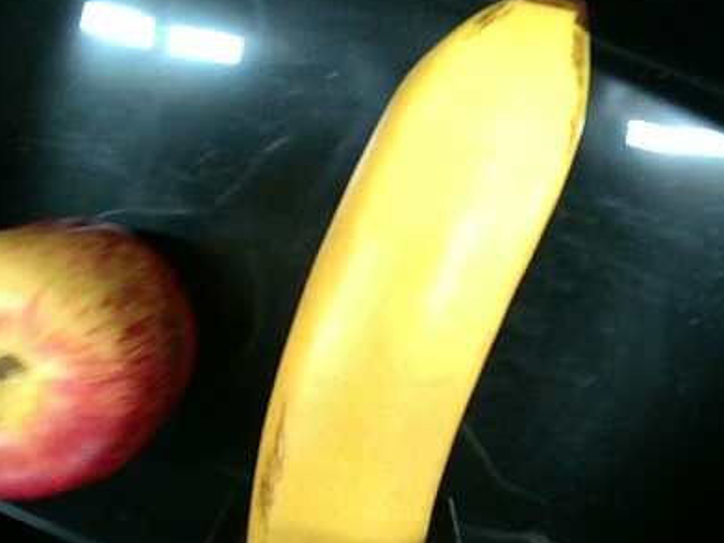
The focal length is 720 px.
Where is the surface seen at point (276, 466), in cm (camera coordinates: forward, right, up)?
(12.2, -1.4, -3.3)

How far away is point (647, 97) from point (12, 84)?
0.194m

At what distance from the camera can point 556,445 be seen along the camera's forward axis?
223mm

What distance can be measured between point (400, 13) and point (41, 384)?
0.140 m

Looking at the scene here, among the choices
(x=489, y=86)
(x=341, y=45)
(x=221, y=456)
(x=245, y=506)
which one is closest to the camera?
(x=489, y=86)

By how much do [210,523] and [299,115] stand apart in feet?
0.453

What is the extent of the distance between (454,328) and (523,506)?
0.134 meters

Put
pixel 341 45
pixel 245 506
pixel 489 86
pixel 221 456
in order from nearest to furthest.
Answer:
pixel 489 86, pixel 245 506, pixel 341 45, pixel 221 456

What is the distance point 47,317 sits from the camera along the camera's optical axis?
168mm

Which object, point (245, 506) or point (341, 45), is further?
point (341, 45)

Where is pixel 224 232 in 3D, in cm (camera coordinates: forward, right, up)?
(22.7, -4.3, 1.2)

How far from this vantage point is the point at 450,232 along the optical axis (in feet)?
0.370

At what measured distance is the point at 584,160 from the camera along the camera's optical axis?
211 mm

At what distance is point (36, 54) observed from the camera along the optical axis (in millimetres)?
227

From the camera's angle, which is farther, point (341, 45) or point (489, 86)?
point (341, 45)

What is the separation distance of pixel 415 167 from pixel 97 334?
97 mm

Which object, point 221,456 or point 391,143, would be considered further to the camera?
point 221,456

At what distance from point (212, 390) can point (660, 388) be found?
0.142m

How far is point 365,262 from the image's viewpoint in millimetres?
116

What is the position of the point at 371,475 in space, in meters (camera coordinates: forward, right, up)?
(0.121, 0.002, -0.035)

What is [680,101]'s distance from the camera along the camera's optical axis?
0.204 metres

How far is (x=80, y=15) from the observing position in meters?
0.223

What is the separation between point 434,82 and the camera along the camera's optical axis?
117 millimetres
